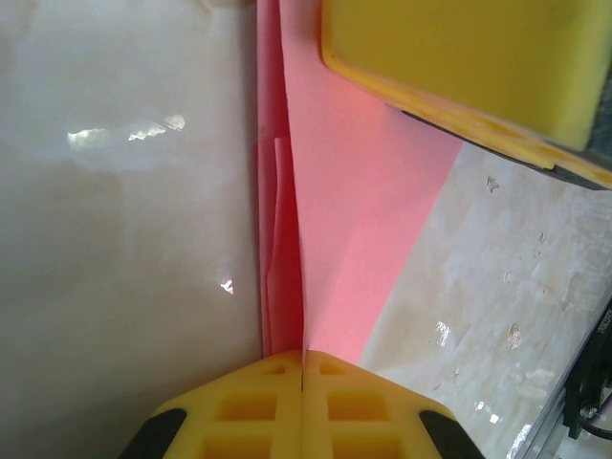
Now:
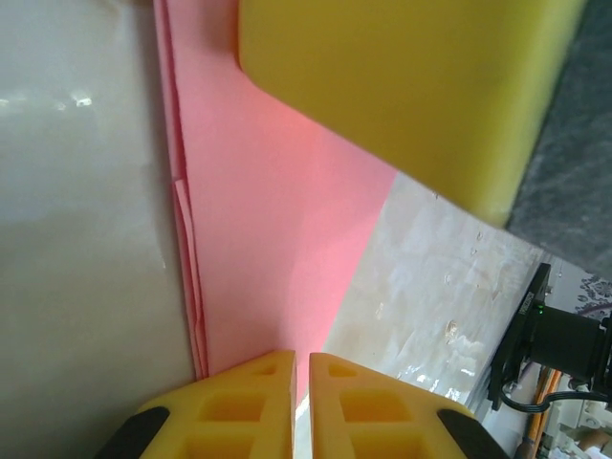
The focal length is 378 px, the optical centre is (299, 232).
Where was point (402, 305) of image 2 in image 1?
[458, 296]
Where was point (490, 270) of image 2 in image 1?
[557, 276]
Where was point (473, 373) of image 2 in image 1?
[543, 390]
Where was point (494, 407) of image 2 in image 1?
[572, 435]
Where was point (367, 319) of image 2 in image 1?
[422, 304]
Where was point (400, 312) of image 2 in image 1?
[456, 303]
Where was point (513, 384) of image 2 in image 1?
[595, 413]
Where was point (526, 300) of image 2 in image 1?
[605, 318]
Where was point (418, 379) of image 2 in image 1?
[477, 380]
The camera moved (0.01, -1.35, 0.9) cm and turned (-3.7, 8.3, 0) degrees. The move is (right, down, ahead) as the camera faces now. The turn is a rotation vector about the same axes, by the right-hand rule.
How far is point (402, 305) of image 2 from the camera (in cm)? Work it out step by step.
Match in image 1: (458, 296)
Lens distortion: small
Corrected for the turn = (458, 296) rotated by (3.7, -8.3, 0) degrees = (396, 269)
Shift in y = 269 - 305 = -36 px
Pixels from centre = 269 - 232 = 37 px
Depth = (focal length * move down - pixels from centre * move ahead) / shift = (378 * (-1.35) - 37 * 0.9) / (-36) = (-510.3 - 33.3) / (-36) = -543.6 / (-36) = 15.1 cm
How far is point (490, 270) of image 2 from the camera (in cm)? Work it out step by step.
Match in image 1: (557, 276)
Lens distortion: small
Corrected for the turn = (557, 276) rotated by (3.7, -8.3, 0) degrees = (482, 249)
Shift in y = 249 - 270 = -21 px
Pixels from centre = 249 - 232 = 17 px
Depth = (focal length * move down - pixels from centre * move ahead) / shift = (378 * (-1.35) - 17 * 0.9) / (-21) = (-510.3 - 15.3) / (-21) = -525.6 / (-21) = 25.0 cm
